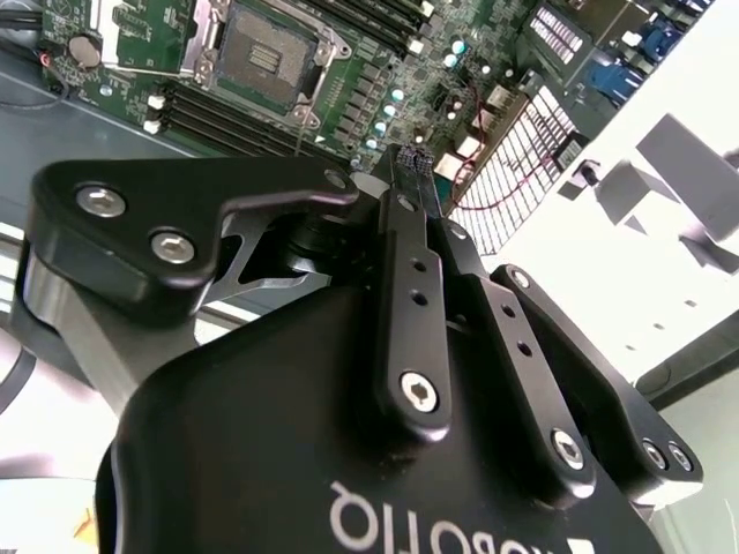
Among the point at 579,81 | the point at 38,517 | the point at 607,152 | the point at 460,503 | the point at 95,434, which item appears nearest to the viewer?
the point at 460,503

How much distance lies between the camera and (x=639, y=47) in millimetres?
194

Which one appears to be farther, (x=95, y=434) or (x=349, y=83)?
(x=95, y=434)

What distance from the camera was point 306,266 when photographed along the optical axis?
118 millimetres

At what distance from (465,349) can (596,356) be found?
3.7 centimetres

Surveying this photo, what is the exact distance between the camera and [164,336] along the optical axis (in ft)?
0.249

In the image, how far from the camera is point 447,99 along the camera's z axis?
0.321 m

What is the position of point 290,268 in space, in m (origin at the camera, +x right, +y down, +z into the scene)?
(-0.019, -0.002, 0.117)

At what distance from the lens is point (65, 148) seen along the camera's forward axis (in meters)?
0.318

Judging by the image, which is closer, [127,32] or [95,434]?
[127,32]

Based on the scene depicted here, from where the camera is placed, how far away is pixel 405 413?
2.54 inches

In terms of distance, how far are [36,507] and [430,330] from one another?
1.399 feet

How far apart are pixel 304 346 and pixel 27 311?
54mm

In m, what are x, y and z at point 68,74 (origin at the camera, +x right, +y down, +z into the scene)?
(-0.216, -0.145, 0.327)

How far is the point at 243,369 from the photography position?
0.222 feet

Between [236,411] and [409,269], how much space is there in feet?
0.154

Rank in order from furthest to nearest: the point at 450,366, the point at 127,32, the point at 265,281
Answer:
the point at 127,32
the point at 265,281
the point at 450,366

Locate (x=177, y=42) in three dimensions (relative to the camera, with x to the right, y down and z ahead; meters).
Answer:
(-0.129, -0.159, 0.309)

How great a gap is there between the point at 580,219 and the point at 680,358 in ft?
5.533

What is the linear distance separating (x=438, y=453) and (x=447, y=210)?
28.9 centimetres

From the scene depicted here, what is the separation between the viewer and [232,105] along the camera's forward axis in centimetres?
33.3

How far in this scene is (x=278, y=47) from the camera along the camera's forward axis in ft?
1.000
